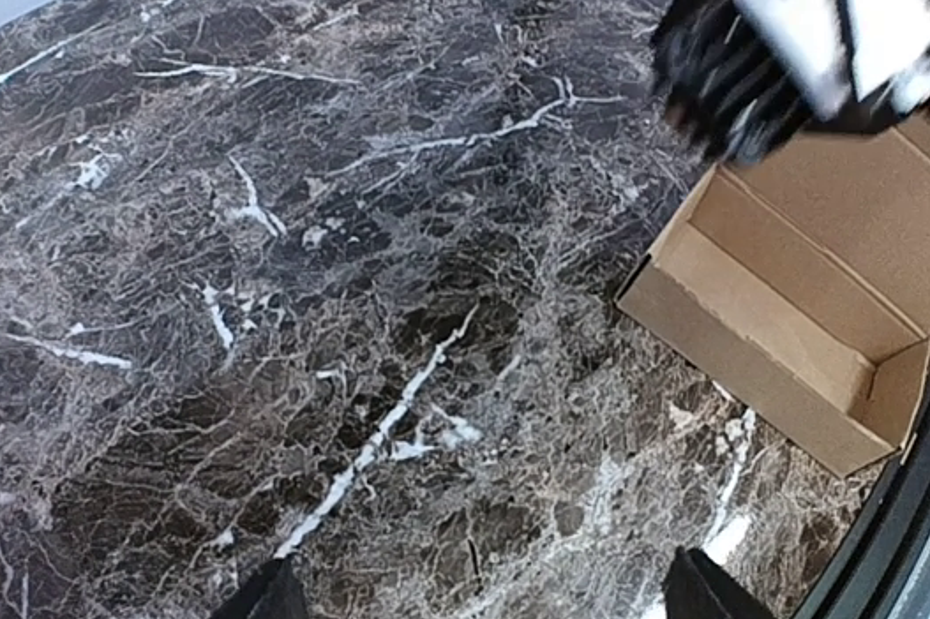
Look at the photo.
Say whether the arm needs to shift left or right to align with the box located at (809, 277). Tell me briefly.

Right, no doubt.

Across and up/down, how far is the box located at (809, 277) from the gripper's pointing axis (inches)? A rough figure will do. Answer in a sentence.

Move 8 in right and 2 in down.

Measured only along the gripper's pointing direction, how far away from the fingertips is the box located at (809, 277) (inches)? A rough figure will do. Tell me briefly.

Around 10 in forward.

